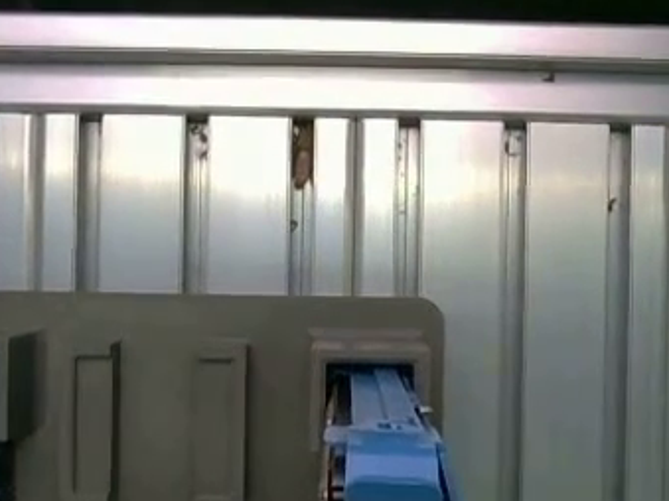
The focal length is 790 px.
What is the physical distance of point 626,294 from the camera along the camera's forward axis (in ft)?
0.970

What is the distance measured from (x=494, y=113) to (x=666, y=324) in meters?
0.104

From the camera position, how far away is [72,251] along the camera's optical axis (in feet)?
0.970

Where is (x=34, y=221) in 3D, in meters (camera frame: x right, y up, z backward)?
(-0.113, 0.011, -0.298)

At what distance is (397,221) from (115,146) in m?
0.110

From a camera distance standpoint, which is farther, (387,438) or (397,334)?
(397,334)

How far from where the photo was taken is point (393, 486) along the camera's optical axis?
13.0 centimetres

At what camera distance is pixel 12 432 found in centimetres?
26.8

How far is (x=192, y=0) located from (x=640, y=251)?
3.211 feet

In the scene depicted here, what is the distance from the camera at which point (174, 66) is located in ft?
0.977

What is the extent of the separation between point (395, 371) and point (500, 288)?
0.216ft

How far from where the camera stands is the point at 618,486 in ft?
0.967

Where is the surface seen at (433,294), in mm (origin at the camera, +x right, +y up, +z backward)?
(37, -17, -295)

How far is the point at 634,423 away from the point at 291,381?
0.131 meters

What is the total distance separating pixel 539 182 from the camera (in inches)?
11.62

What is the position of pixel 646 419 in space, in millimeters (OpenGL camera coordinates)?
(119, -64, -294)

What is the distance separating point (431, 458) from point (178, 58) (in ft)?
0.684

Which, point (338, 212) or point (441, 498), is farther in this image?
point (338, 212)

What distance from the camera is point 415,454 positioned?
14.0cm

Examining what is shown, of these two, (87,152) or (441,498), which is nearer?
(441,498)

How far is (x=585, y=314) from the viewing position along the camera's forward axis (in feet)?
0.966
